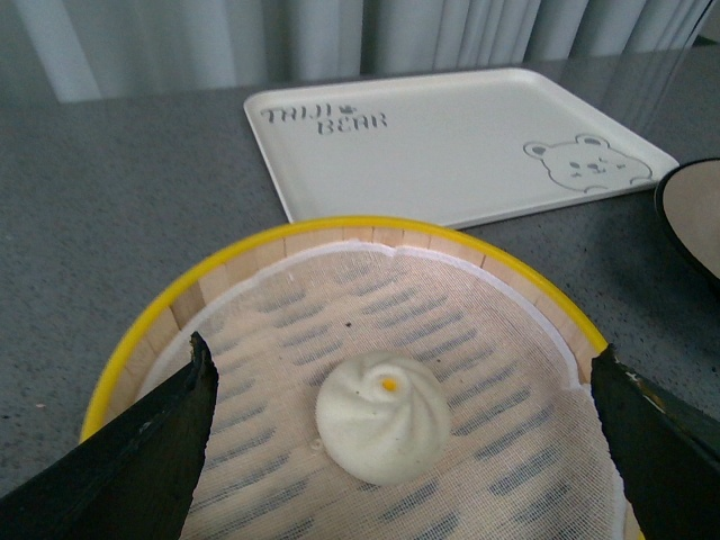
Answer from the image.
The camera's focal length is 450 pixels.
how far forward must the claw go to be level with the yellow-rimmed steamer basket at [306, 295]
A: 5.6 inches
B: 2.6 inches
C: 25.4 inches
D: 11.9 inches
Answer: A
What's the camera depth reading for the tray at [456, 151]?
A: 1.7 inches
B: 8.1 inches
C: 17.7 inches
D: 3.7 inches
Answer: C
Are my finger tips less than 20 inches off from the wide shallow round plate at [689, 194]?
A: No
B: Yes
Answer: B
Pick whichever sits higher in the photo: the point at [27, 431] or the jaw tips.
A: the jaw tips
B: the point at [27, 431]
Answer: A
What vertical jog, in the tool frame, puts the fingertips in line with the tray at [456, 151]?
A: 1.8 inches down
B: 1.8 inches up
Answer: A
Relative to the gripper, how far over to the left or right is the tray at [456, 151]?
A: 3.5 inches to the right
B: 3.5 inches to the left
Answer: A
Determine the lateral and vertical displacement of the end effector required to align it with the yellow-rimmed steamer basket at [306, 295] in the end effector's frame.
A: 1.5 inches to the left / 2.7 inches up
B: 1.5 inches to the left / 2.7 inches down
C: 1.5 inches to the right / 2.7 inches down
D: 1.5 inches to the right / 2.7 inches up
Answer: B
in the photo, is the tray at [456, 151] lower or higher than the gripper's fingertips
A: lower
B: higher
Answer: B
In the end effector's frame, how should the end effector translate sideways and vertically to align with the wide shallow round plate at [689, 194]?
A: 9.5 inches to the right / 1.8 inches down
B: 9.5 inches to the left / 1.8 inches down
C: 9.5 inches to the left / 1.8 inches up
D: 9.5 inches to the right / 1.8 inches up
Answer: A
